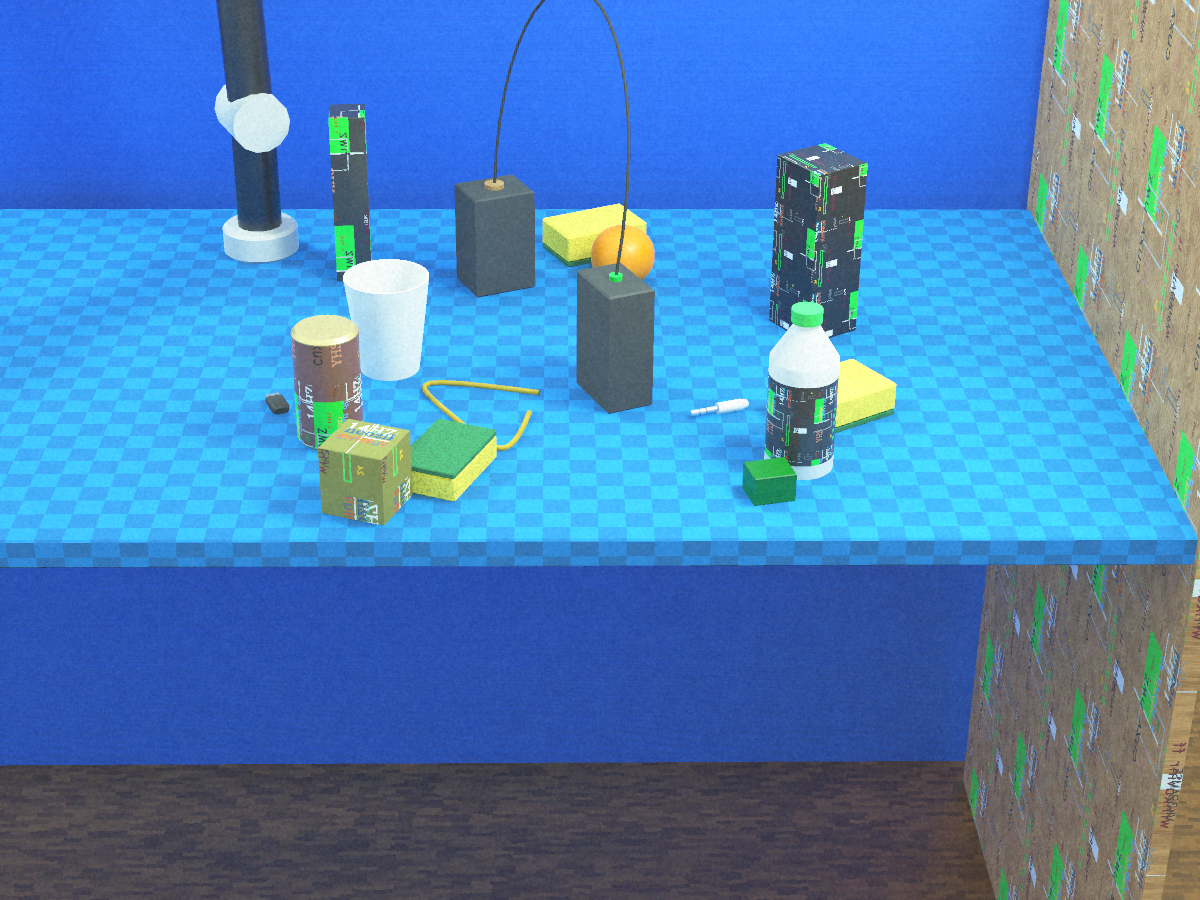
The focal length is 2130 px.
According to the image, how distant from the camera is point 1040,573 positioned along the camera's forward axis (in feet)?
8.61

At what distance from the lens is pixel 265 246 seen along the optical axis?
8.213 ft

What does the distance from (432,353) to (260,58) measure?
41.1 cm

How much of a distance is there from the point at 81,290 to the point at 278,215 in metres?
0.25

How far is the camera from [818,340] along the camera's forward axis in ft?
6.62

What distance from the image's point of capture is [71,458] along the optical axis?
209.6 centimetres

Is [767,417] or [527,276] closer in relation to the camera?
[767,417]

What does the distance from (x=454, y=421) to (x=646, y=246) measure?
393 millimetres

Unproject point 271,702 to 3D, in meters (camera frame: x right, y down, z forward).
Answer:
(-0.477, 0.366, 3.096)

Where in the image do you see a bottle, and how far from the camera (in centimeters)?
(803, 395), 202.5 centimeters

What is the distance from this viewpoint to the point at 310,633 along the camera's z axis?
9.976ft

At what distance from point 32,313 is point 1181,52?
1.26 metres

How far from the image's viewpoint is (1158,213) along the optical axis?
82.97 inches

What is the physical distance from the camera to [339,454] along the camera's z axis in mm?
1966

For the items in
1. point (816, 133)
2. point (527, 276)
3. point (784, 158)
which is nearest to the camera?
point (784, 158)

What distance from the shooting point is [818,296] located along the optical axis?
2314mm

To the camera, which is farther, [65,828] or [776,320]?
[65,828]

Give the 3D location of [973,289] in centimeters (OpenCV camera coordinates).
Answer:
(43.2, -18.6, 246.9)
